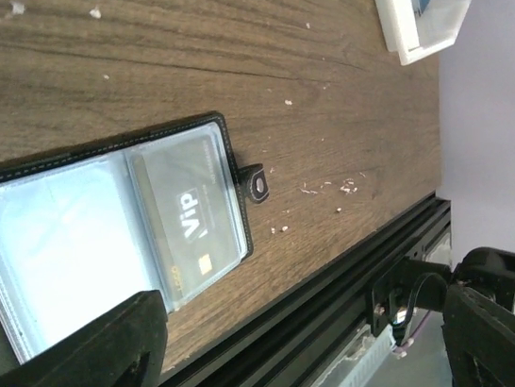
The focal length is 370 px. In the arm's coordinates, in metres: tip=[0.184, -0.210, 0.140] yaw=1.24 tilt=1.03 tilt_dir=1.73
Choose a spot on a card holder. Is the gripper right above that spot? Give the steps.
Card holder: pixel (83, 230)
Where the gripper would land: (80, 253)
Error right in the image ≈ 0.002 m
Error up in the image ≈ 0.010 m
Image right, in the arm's axes = (cos(yaw), sin(yaw)) = (cos(1.24), sin(1.24)) = (0.325, 0.946)
Image up, in the arm's axes = (-sin(yaw), cos(yaw)) = (-0.946, 0.325)
Move = error right × image right + error up × image up = 0.002 × (0.325, 0.946) + 0.010 × (-0.946, 0.325) = (-0.009, 0.005) m
Goal = tip + move = (0.184, -0.210) + (-0.009, 0.005) = (0.175, -0.205) m
Distance to move = √((-0.009)² + 0.005²) = 0.010 m
Lined up (within 0.02 m)? 0.010 < 0.02, so yes
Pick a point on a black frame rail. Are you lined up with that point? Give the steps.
Black frame rail: pixel (356, 287)
Where the gripper would land: (80, 253)
Error right in the image ≈ 0.297 m
Error up in the image ≈ -0.097 m
Image right, in the arm's axes = (cos(yaw), sin(yaw)) = (cos(1.24), sin(1.24)) = (0.325, 0.946)
Image up, in the arm's axes = (-sin(yaw), cos(yaw)) = (-0.946, 0.325)
Move = error right × image right + error up × image up = 0.297 × (0.325, 0.946) + (-0.097) × (-0.946, 0.325) = (0.188, 0.249) m
Goal = tip + move = (0.184, -0.210) + (0.188, 0.249) = (0.372, 0.039) m
Distance to move = √(0.188² + 0.249²) = 0.312 m
Lined up (within 0.02 m)? 0.312 ≥ 0.02, so no
